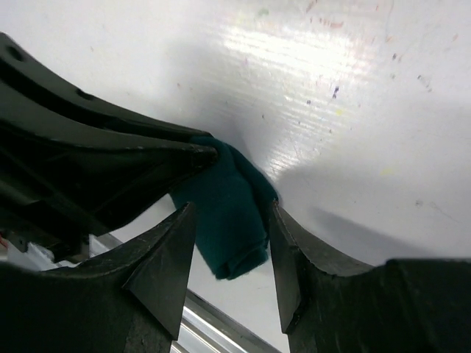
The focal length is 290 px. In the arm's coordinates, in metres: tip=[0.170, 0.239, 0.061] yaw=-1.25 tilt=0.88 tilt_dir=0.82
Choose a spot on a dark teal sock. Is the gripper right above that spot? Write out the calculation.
Dark teal sock: pixel (232, 195)
Spot straight below the gripper: (269, 195)
Offset right in the image ≈ -0.014 m
Offset up in the image ≈ 0.003 m
Image right, in the arm's axes = (cos(yaw), sin(yaw)) = (cos(-1.25), sin(-1.25)) = (0.315, -0.949)
Image up, in the arm's axes = (-sin(yaw), cos(yaw)) = (0.949, 0.315)
Move = offset right × image right + offset up × image up = -0.014 × (0.315, -0.949) + 0.003 × (0.949, 0.315) = (-0.002, 0.014) m
Goal = tip + move = (0.170, 0.239) + (-0.002, 0.014) = (0.168, 0.253) m
Distance to move = √((-0.002)² + 0.014²) = 0.014 m
Lined up (within 0.02 m)? 0.014 < 0.02, so yes
